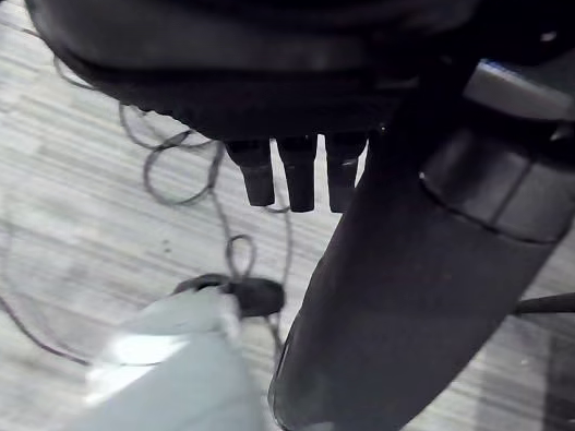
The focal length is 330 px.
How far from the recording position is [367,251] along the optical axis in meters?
0.063

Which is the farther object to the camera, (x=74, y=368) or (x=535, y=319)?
(x=535, y=319)

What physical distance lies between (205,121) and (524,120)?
0.062m

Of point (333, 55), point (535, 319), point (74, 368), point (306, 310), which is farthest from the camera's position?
point (535, 319)

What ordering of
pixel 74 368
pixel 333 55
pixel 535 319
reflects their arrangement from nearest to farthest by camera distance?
1. pixel 333 55
2. pixel 74 368
3. pixel 535 319

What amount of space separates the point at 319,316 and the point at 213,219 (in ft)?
2.092

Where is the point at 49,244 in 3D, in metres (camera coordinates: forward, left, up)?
(0.651, 0.423, -0.053)

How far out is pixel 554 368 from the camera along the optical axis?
2.223ft

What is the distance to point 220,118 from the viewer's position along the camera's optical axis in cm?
7.5

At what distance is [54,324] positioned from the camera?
0.614 meters

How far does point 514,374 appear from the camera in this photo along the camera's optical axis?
66.5 centimetres

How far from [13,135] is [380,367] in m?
0.858

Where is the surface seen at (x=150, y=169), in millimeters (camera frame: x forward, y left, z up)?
(715, 277, 93)

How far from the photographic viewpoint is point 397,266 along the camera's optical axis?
0.193ft

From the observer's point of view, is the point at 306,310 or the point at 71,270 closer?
the point at 306,310

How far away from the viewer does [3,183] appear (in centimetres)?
67.6

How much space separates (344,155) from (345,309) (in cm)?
6.0

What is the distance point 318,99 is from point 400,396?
69 mm

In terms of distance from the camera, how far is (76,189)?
0.687m

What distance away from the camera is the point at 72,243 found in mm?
655

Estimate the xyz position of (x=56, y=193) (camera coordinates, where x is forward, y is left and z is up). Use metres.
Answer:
(0.680, 0.431, 0.041)

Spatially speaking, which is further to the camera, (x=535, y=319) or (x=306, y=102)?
(x=535, y=319)

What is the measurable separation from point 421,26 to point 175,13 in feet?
0.113
